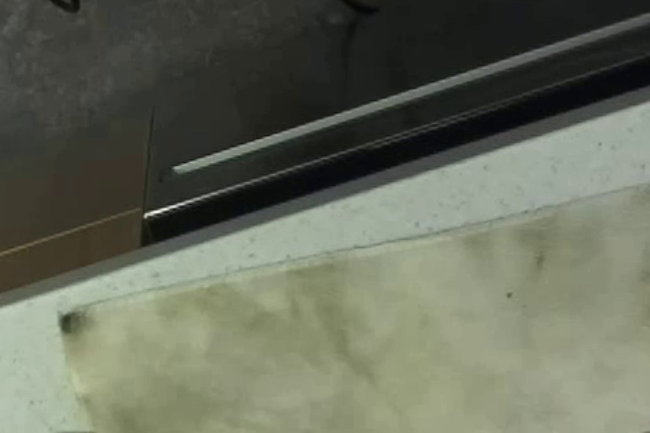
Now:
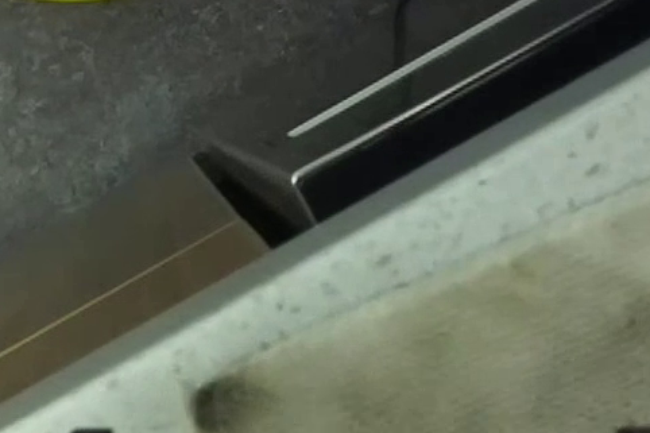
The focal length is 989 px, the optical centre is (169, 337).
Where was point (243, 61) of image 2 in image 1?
[217, 38]
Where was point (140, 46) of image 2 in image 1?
[137, 8]
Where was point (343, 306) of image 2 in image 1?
[129, 287]
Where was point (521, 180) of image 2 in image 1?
[212, 250]
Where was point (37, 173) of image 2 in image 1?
[33, 94]
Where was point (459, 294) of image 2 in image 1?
[179, 292]
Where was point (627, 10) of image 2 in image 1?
[309, 169]
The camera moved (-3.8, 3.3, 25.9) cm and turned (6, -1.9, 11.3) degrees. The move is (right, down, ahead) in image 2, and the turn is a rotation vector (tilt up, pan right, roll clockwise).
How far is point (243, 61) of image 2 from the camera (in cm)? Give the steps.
In image 1: (217, 38)
Lens distortion: small
Without the rotation = (217, 38) rotated by (-6, 1.9, -11.3) degrees = (200, 140)
Disparity in y = 140 - 61 = 79 px
Pixels from centre = 140 - 337 = -197 px
Depth = (focal length * move down - pixels from centre * move ahead) / disparity = (989 * 3.3 - (-197) * 25.9) / 79 = (3263.7 - (-5102.3)) / 79 = 8366 / 79 = 105.9 cm
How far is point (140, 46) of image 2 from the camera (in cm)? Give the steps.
In image 1: (137, 8)
Lens distortion: small
Without the rotation = (137, 8) rotated by (-6, 1.9, -11.3) degrees = (118, 128)
Disparity in y = 128 - 46 = 82 px
Pixels from centre = 128 - 337 = -209 px
Depth = (focal length * move down - pixels from centre * move ahead) / disparity = (989 * 3.3 - (-209) * 25.9) / 82 = (3263.7 - (-5413.1)) / 82 = 8676.8 / 82 = 105.8 cm
